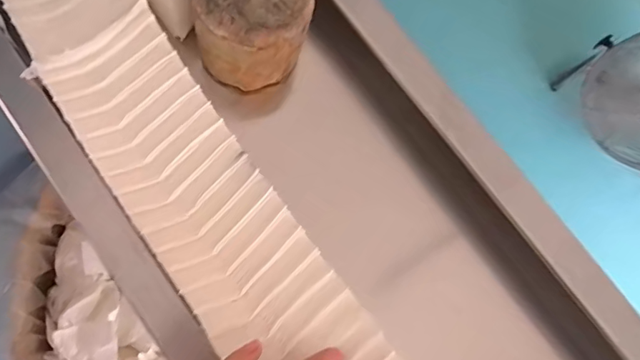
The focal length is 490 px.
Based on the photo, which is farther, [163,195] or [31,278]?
[31,278]

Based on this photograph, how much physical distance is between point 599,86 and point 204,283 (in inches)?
57.40

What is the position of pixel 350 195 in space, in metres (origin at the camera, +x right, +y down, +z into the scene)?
(0.034, 0.019, 0.623)

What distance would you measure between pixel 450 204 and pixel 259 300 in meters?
0.302

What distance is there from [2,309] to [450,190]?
2.278 ft

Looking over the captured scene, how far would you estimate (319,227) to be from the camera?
2.070 ft

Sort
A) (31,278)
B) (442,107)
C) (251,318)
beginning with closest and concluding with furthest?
(251,318) < (442,107) < (31,278)

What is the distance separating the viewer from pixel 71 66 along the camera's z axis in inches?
13.95

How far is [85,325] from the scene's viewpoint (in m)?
0.776

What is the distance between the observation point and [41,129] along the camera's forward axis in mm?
584

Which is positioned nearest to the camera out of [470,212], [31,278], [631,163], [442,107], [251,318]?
[251,318]

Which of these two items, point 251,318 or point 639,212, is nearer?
point 251,318

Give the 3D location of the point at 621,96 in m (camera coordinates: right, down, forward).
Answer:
(0.814, -0.227, 1.479)

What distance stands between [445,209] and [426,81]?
0.188 meters

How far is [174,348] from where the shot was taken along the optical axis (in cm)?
35.4

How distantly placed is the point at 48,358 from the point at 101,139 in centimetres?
58.6

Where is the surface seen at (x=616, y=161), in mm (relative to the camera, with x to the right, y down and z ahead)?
(855, -54, 1575)

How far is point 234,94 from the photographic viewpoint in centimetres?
46.0

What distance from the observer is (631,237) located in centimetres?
162.5

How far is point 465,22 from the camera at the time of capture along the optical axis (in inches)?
72.62

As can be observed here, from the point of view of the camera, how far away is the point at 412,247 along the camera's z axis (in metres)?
0.591

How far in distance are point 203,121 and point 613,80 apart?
142.6 cm

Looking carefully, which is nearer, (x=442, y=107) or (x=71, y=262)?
(x=442, y=107)
